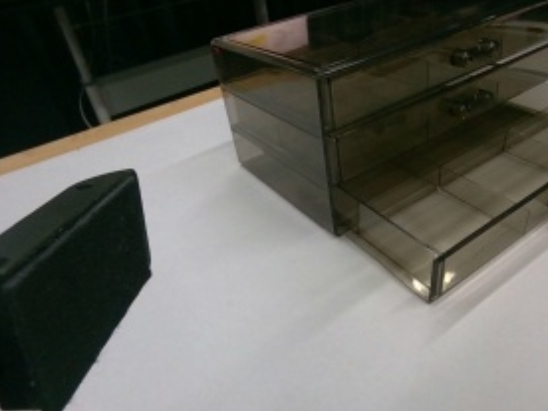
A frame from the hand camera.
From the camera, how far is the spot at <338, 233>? Close to 27.2 centimetres.
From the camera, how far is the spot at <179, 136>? Close to 44.6 centimetres.
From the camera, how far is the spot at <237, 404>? Close to 19.3 centimetres.
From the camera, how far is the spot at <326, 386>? Close to 19.1 centimetres.
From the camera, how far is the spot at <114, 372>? Close to 22.1 centimetres.
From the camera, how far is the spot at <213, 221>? Close to 31.4 centimetres.
